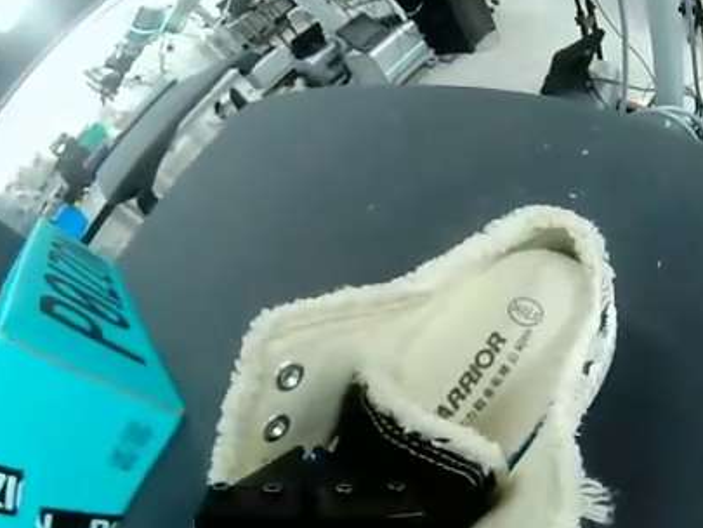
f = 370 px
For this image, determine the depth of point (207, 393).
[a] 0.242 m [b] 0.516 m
a

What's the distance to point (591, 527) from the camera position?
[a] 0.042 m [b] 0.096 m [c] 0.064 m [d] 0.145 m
b

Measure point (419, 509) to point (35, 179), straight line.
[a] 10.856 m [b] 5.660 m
b

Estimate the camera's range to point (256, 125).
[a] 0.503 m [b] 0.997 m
a

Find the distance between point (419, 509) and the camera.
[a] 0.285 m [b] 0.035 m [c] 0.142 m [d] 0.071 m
d

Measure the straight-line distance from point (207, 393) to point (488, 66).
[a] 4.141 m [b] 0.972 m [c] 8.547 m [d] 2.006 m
d

